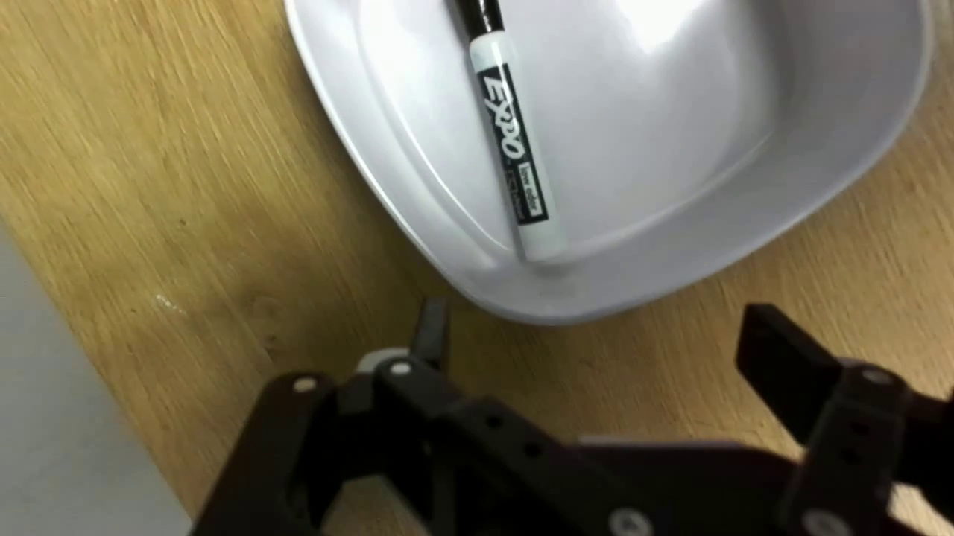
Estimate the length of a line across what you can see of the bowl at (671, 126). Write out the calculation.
Real size ≈ 16.2 cm
Opposite edges: (354, 162), (876, 162)
Size in the image = 876 − 354 = 522 px
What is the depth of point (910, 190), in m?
0.230
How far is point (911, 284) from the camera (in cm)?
23.8
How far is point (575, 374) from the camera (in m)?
0.259
